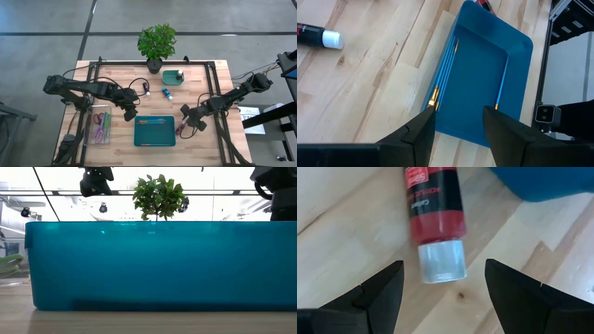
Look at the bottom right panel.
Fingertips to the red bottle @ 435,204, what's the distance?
Around 3.8 centimetres to the red bottle @ 435,204.

